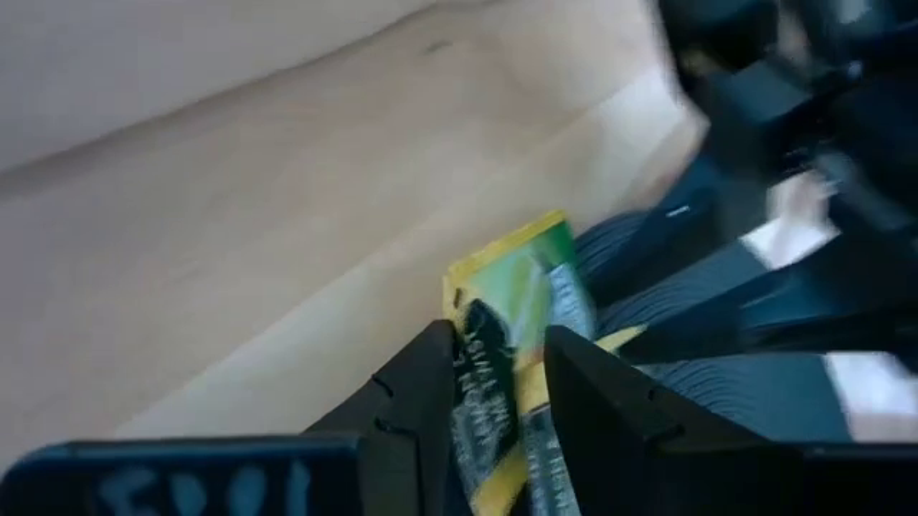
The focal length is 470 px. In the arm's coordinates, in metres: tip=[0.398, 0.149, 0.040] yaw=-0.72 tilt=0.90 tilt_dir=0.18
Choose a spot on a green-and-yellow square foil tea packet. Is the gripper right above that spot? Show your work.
Green-and-yellow square foil tea packet: at (519, 310)
Going straight down, the gripper lands at: (477, 347)
Error right in the image ≈ 0.016 m
Error up in the image ≈ 0.012 m
Image right, in the arm's axes = (cos(yaw), sin(yaw)) = (cos(-0.72), sin(-0.72)) = (0.752, -0.659)
Image up, in the arm's axes = (-sin(yaw), cos(yaw)) = (0.659, 0.752)
Move = error right · image right + error up · image up = 0.016 · (0.752, -0.659) + 0.012 · (0.659, 0.752) = (0.020, -0.002) m
New position = tip + move = (0.398, 0.149) + (0.020, -0.002) = (0.418, 0.147) m
Length of the move = √(0.020² + (-0.002)²) = 0.02010 m
Lined up (within 0.02 m)? 0.02010 ≥ 0.02, so no
